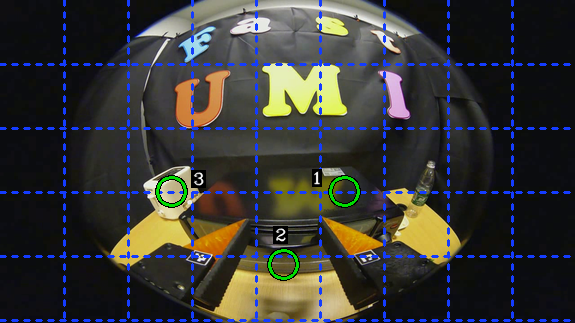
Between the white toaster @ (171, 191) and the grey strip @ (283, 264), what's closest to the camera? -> The grey strip
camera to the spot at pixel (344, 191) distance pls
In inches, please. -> Around 8.1 inches
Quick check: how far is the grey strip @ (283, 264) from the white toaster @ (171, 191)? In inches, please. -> Around 16.3 inches
